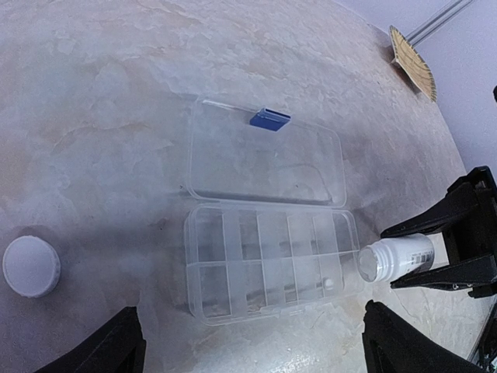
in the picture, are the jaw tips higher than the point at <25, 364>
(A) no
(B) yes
B
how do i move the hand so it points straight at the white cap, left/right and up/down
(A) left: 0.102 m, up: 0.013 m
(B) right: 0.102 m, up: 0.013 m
A
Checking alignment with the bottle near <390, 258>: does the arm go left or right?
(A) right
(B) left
A
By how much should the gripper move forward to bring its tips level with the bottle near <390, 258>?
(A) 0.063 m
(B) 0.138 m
A
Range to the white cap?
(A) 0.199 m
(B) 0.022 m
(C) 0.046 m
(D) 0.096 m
D
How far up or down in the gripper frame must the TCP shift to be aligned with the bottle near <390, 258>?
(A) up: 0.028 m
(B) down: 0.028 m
B
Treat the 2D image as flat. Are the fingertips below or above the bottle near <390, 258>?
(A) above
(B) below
B
